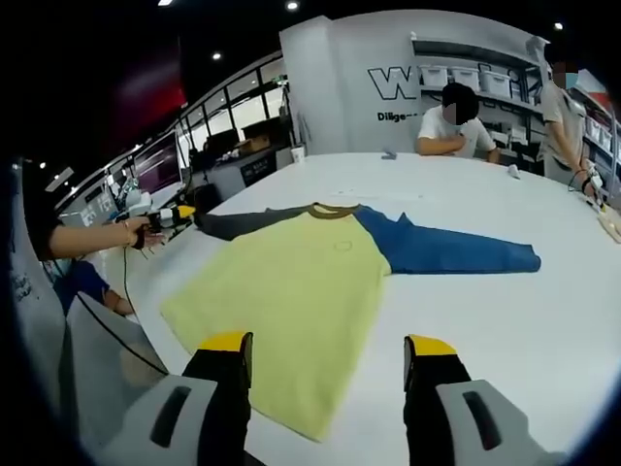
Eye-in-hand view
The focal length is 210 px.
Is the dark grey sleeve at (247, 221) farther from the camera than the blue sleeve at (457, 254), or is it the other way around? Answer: the dark grey sleeve
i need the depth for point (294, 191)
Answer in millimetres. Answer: approximately 678mm
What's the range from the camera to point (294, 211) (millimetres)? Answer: approximately 529mm
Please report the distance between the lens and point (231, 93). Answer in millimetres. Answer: approximately 3218mm
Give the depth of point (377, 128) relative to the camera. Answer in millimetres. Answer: approximately 2355mm
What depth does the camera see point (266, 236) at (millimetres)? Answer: approximately 448mm
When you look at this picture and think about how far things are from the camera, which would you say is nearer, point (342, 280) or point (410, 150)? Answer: point (342, 280)
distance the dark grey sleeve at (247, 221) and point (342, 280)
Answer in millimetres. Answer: approximately 344mm
